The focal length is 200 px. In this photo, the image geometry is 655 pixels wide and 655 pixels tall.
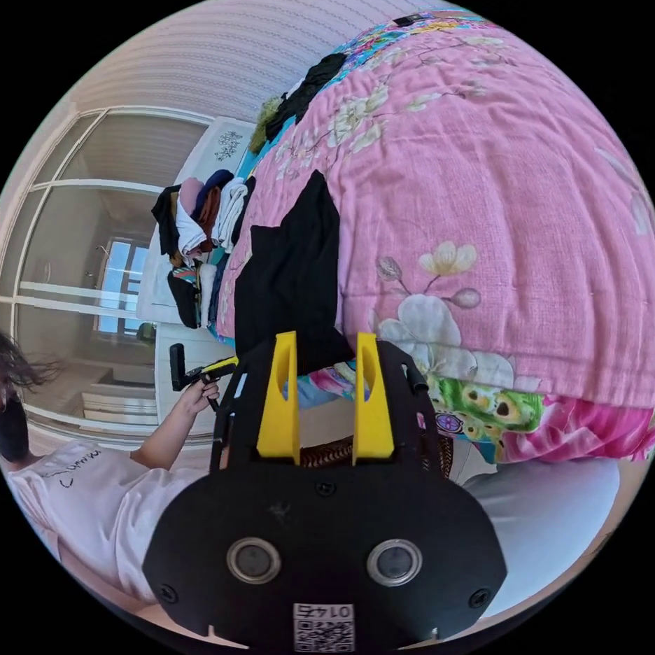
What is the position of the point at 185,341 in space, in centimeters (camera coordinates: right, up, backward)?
(-109.8, -9.8, -129.0)

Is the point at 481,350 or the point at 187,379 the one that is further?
the point at 187,379

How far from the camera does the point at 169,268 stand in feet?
3.503

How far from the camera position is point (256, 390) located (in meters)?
0.078

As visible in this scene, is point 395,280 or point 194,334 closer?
point 395,280

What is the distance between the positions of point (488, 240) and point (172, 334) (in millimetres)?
1697

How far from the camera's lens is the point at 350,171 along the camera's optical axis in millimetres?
231

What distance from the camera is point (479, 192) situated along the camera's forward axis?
106 millimetres

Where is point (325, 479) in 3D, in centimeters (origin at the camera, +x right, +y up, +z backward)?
(-0.1, -4.2, -4.5)

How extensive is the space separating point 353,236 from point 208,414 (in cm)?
181.3

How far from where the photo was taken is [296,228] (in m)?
0.287

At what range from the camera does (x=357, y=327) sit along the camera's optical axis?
0.204 metres

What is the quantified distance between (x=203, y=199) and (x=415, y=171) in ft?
2.758

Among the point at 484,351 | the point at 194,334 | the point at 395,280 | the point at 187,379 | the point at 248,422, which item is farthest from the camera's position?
the point at 194,334

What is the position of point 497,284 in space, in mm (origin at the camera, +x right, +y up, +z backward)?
(116, 30, -103)

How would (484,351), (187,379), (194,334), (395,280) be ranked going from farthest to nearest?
(194,334) > (187,379) > (395,280) > (484,351)

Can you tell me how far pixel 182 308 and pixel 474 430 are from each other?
1.110 m

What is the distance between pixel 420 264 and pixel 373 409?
130mm

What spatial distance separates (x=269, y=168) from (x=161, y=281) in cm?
107.3

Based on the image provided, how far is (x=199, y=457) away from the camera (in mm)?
1188

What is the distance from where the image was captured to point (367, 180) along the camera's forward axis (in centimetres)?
20.3

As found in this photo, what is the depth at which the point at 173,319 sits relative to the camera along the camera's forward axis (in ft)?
3.656
